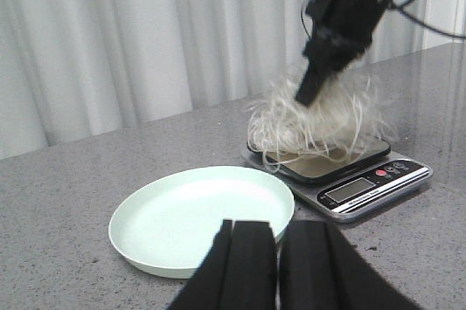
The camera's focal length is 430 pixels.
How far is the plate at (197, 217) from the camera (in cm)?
42.5
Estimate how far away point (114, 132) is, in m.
0.721
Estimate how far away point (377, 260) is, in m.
0.377
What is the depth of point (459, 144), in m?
0.586
